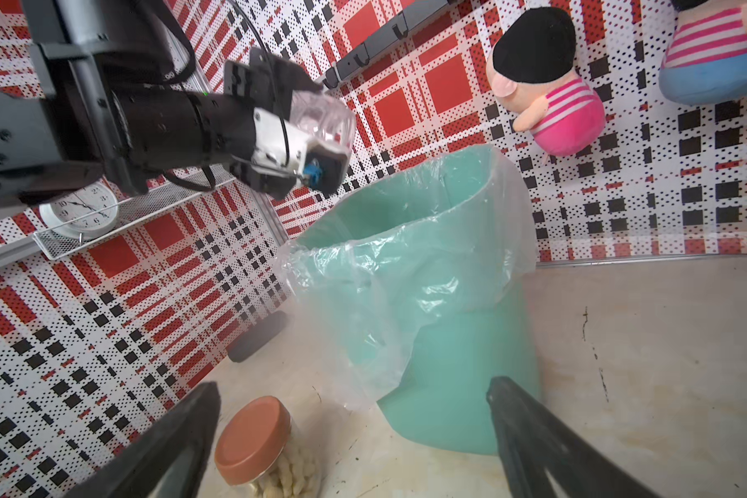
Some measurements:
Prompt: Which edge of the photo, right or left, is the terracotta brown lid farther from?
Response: Right

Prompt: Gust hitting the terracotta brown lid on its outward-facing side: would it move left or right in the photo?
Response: Right

